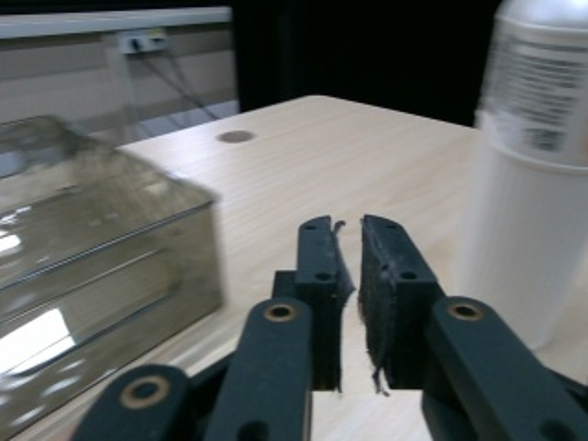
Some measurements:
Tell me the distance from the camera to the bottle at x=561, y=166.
0.161 meters
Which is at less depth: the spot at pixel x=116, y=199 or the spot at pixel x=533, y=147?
The spot at pixel x=533, y=147
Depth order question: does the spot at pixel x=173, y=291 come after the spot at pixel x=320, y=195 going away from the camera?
No
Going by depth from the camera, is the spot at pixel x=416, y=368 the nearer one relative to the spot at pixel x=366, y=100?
Yes
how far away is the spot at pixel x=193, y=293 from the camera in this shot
0.240 meters
